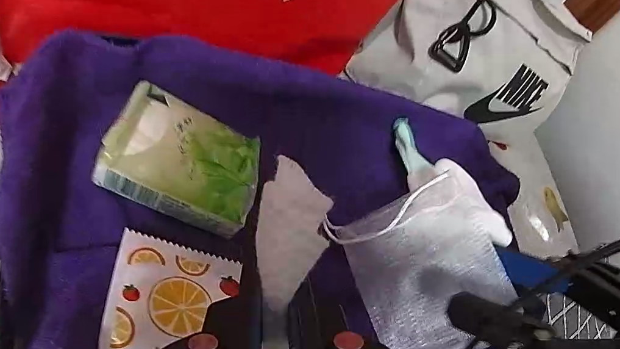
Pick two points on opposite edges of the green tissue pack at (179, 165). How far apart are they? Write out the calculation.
Real span ≈ 5.4 cm
Edge pixels: (159, 212), (204, 112)
Apparent span = sqrt((204 - 159)^2 + (212 - 112)^2) = 110 px
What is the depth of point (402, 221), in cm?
19.2
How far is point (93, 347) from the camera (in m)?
0.117
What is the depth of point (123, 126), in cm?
15.9
